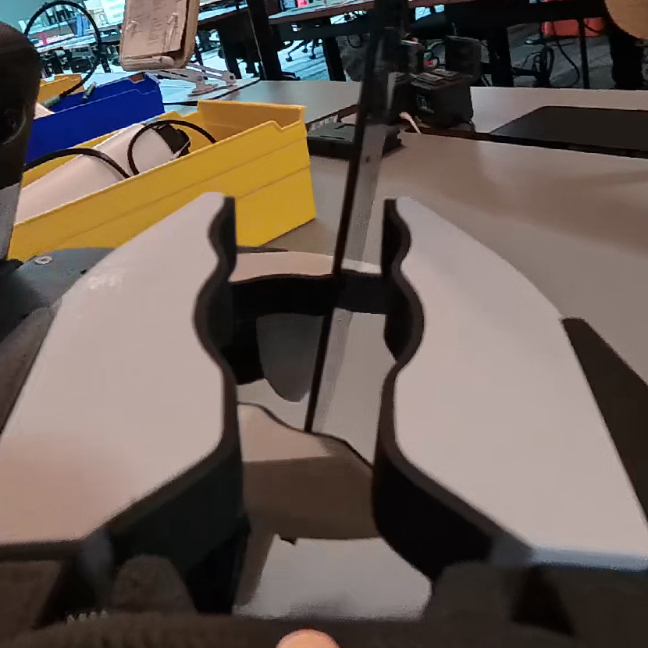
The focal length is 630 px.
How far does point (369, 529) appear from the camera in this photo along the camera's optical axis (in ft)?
0.469

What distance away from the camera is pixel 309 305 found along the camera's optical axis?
8.61 inches

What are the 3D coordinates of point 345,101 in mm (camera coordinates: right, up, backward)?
(32, 345, -918)

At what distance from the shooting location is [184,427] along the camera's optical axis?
78 millimetres

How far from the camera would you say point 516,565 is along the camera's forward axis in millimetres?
68

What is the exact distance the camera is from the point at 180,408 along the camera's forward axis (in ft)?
0.264

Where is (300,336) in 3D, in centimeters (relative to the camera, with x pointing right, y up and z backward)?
(-0.9, -0.2, -23.5)

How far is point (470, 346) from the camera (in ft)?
0.299

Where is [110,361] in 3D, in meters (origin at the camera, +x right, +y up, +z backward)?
(-0.029, -0.004, -0.086)

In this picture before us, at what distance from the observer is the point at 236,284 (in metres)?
0.211

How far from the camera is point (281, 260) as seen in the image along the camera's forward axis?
22.7 cm

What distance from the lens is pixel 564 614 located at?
0.064 metres
